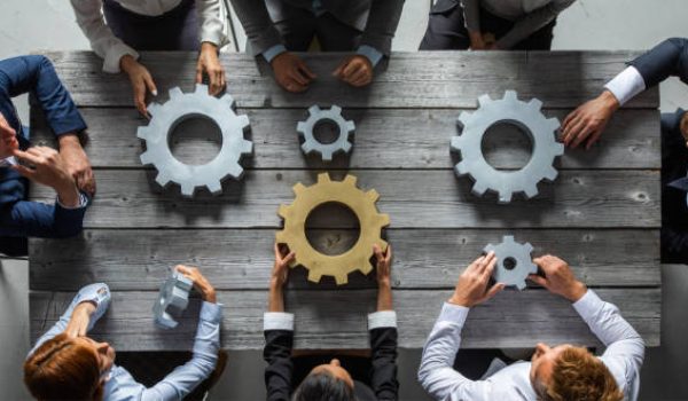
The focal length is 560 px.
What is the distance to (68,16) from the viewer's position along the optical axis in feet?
8.75

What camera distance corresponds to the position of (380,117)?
1.81 m

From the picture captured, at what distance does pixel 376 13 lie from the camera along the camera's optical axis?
174 centimetres

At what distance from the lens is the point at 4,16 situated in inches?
104

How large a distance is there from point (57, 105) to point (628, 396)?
191cm

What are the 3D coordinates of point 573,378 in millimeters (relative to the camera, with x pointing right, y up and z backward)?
(583, -452, -1425)

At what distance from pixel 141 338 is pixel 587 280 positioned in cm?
143

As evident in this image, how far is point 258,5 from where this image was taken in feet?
5.70

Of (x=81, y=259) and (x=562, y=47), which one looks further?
(x=562, y=47)

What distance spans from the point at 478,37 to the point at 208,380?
4.98 feet

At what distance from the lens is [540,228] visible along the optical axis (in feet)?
5.89

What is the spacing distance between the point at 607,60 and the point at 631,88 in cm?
13

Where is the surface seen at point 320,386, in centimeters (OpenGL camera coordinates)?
(-6, -49, -148)

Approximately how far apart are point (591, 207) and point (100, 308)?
1.57 m

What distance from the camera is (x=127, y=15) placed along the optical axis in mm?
1882

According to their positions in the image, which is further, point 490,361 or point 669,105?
point 669,105

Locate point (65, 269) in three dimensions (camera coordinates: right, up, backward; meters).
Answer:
(-0.88, -0.22, -1.79)

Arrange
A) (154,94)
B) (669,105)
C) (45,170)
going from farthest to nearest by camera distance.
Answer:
1. (669,105)
2. (154,94)
3. (45,170)

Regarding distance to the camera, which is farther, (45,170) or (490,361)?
(490,361)

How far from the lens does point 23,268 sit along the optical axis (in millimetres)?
2543

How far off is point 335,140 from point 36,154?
2.78 ft

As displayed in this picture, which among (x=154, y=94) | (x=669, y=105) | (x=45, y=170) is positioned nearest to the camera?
(x=45, y=170)

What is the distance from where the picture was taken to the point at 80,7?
172cm
